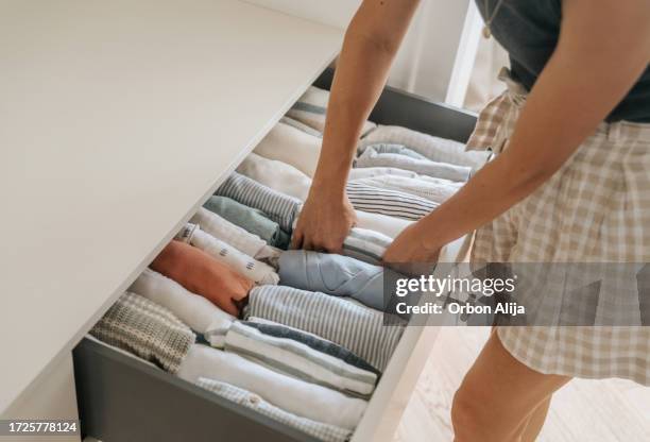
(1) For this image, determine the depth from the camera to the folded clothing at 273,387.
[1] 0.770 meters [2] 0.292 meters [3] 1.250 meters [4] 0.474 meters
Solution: 3
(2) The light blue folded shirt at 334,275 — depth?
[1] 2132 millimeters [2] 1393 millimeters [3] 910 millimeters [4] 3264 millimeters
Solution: 2
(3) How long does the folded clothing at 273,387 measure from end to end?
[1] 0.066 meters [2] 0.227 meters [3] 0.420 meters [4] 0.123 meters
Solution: 2
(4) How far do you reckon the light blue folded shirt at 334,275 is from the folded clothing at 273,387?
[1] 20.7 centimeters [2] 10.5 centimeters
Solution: 1
